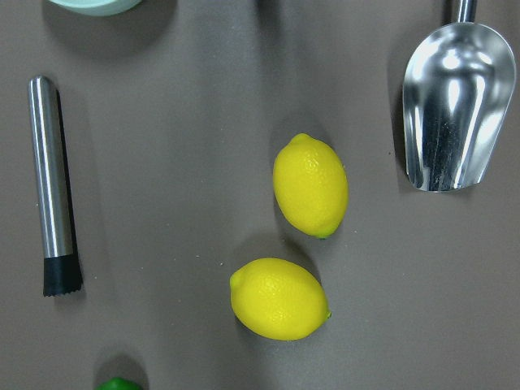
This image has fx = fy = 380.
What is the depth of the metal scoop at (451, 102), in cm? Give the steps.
True span ~ 15.0 cm
Endpoints: (423, 189), (478, 23)
Apparent span = sqrt((478 - 423)**2 + (189 - 23)**2) = 175 px
Depth = focal length * true span / apparent span = 380 * 15.0 / 175 = 32.6 cm
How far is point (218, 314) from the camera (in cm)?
36.6
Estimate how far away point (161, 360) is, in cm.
36.6
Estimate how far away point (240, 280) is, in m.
0.322
